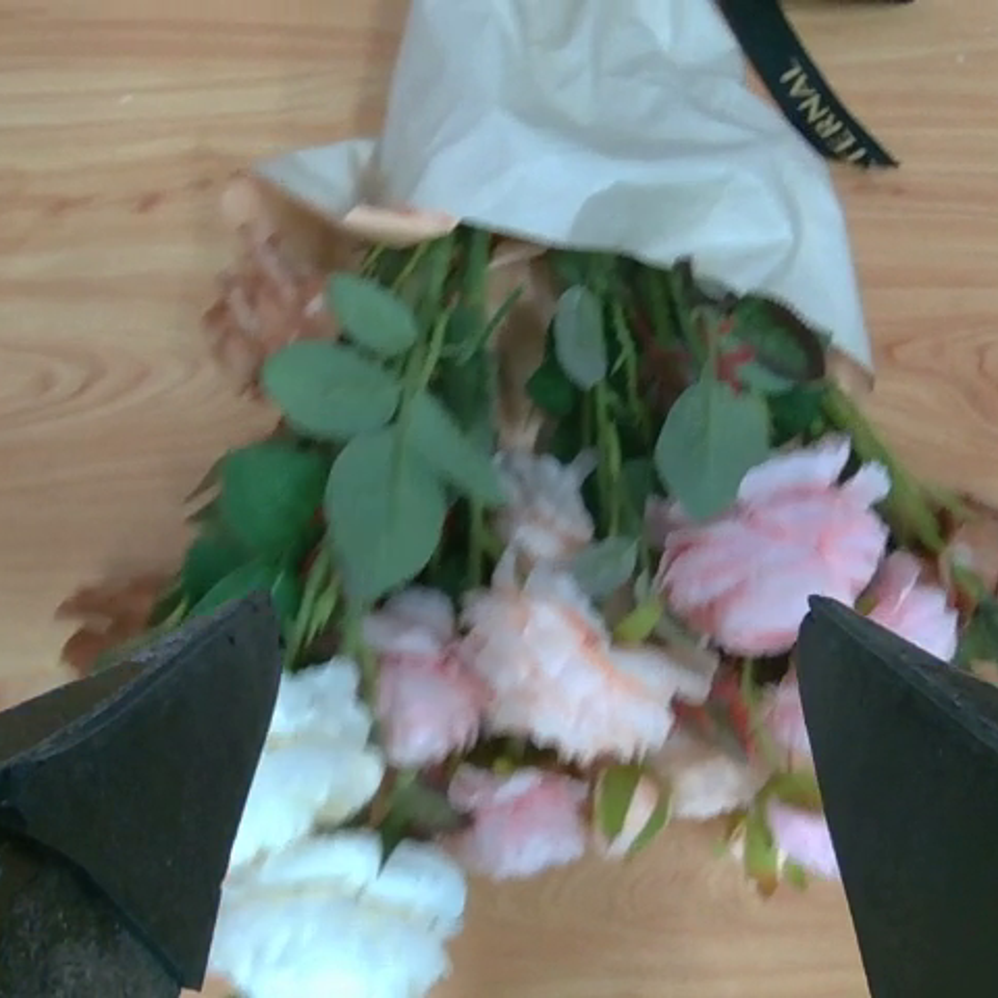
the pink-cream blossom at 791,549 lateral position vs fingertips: Right 71 millimetres.
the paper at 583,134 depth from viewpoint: 291 millimetres.
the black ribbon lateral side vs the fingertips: Right.
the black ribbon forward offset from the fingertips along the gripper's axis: 277 millimetres.
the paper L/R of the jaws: Right.
